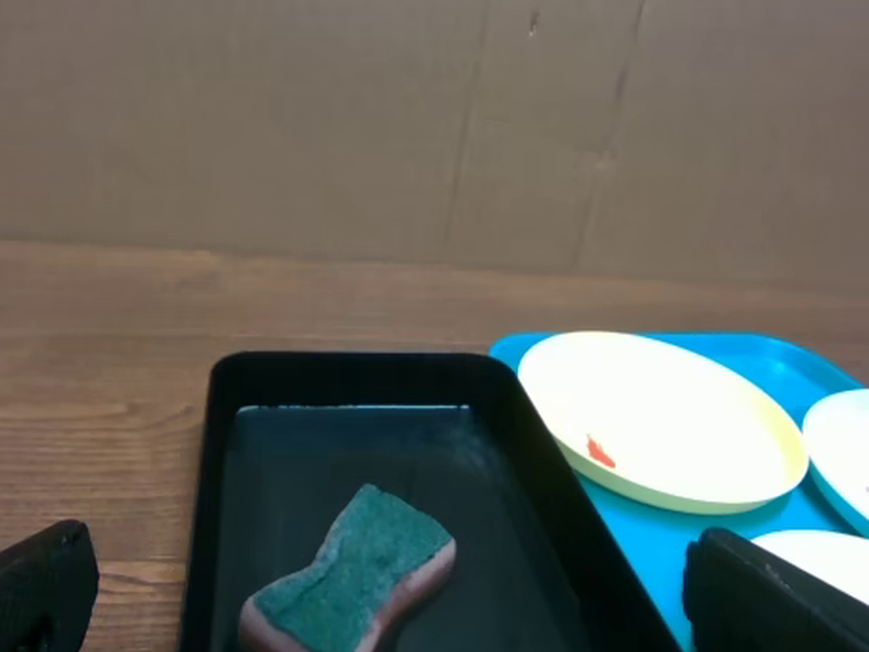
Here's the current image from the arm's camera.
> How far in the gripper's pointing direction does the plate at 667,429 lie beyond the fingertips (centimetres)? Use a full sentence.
The approach depth from the fingertips to the plate at 667,429 is about 27.9 centimetres.
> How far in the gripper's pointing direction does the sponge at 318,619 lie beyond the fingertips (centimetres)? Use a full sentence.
The approach depth from the fingertips to the sponge at 318,619 is about 9.6 centimetres.
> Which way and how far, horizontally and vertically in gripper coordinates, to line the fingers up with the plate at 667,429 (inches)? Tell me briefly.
It's 7.4 inches to the right and 6.6 inches down.
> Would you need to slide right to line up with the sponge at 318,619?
no
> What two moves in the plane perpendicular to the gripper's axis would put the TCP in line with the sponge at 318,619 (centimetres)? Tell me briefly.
Move 2.9 centimetres to the left and 13.2 centimetres down.
